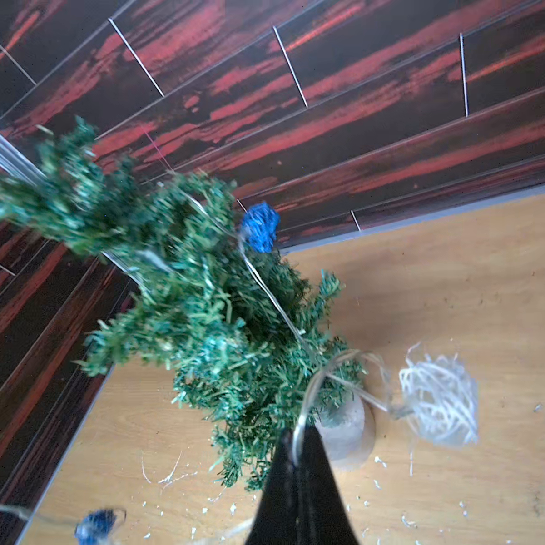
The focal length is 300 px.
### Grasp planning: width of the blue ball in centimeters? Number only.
2.3

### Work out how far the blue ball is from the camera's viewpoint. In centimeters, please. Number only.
20.3

